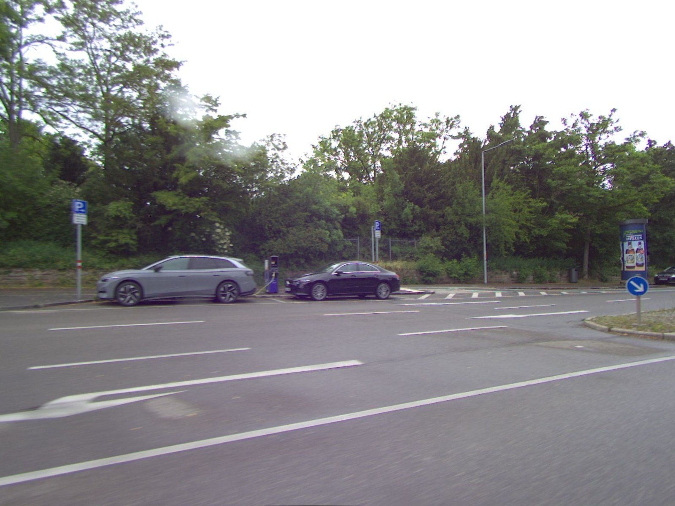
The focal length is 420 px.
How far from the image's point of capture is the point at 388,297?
615 inches

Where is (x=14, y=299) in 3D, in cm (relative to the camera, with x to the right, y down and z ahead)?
(-914, 126, 1125)

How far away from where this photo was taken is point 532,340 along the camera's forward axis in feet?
25.5

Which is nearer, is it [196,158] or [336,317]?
[336,317]

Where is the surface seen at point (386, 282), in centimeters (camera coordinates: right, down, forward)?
(189, 110, 1630)

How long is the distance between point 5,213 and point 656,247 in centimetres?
5013

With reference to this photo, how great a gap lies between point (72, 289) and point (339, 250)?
52.6ft

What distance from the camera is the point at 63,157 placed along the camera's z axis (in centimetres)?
2355

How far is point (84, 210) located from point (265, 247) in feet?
30.4

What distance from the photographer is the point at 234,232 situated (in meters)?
23.1

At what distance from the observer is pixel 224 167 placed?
1945 cm

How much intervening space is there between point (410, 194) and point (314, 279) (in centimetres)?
1524

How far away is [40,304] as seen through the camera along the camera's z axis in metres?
11.1

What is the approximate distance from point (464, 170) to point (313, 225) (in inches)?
560

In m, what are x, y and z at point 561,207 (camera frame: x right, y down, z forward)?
(16.29, -3.18, 31.31)

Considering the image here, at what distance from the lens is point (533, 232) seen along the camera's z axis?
2971 centimetres

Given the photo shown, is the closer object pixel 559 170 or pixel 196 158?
pixel 196 158

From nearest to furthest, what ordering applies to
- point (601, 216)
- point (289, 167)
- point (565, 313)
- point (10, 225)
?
point (565, 313) < point (10, 225) < point (289, 167) < point (601, 216)

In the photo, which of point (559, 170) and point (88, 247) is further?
point (559, 170)

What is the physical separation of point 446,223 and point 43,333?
23733 millimetres

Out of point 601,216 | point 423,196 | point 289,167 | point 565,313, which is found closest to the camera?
point 565,313

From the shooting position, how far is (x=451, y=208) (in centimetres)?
2745

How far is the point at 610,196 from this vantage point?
2847 cm
